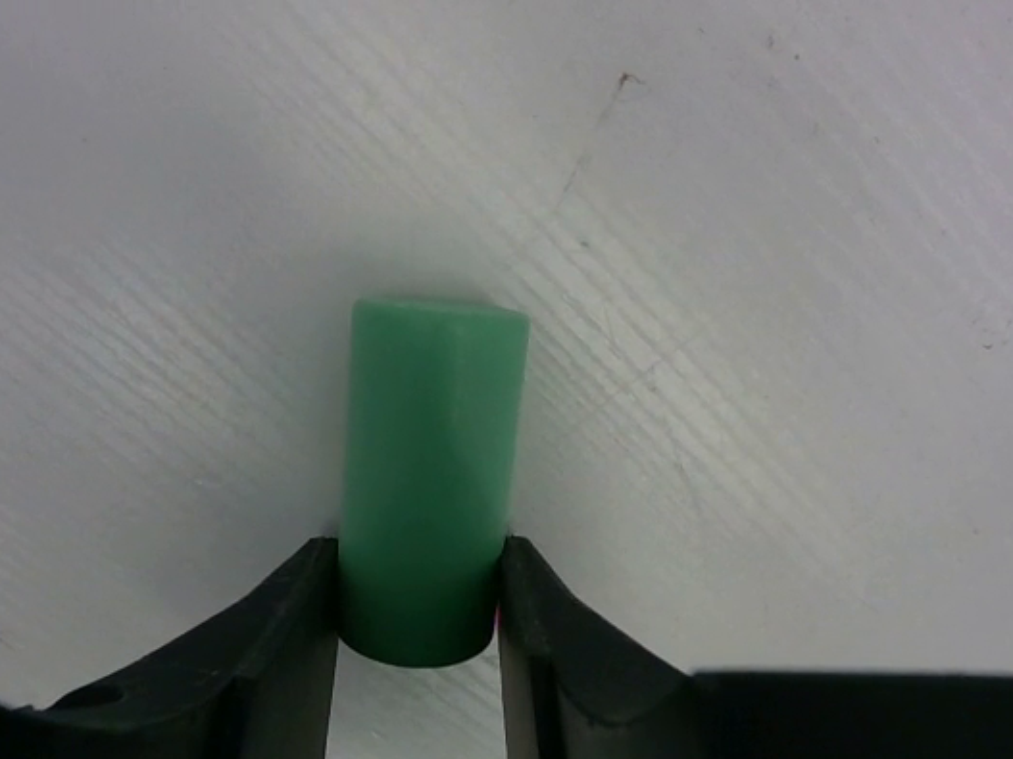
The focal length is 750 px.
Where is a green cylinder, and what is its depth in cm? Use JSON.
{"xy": [437, 366], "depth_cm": 11.8}
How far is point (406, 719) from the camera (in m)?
0.159
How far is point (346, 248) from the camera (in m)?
0.131
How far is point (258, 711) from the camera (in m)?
0.090
